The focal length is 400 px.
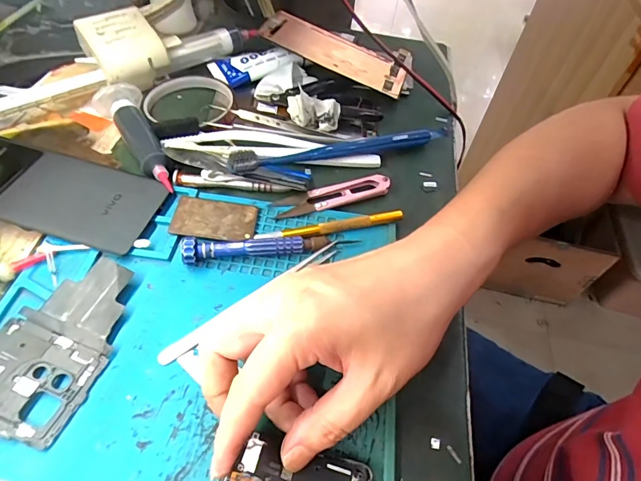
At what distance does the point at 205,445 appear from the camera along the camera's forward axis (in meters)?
0.214

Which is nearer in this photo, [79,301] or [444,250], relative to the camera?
[444,250]

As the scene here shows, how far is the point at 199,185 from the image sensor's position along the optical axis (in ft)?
1.071

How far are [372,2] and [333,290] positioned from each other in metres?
0.713

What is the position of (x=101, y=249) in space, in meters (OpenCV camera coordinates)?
(-0.151, 0.006, 0.278)

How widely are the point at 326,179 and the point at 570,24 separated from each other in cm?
77.9

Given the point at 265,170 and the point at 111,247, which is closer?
the point at 111,247

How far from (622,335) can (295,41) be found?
1.190m

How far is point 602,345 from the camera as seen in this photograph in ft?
3.582

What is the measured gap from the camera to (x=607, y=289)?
1133 mm

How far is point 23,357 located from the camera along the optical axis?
0.749 ft

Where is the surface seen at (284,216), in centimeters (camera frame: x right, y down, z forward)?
(-2.8, -1.9, 31.5)

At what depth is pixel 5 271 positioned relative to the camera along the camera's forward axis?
259mm

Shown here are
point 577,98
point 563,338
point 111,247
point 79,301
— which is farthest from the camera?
point 563,338

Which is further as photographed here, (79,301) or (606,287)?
(606,287)

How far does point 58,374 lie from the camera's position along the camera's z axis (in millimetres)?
226

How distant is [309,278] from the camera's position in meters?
0.191

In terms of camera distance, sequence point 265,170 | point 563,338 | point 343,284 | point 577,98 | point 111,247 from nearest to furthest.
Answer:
point 343,284 < point 111,247 < point 265,170 < point 577,98 < point 563,338

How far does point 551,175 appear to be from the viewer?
257 millimetres

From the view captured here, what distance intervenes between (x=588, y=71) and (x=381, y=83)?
1.692 ft

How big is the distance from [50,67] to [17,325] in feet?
0.942

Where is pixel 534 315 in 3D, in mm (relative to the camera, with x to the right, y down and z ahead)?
(604, 211, 1137)

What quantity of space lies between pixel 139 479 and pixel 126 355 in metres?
0.069
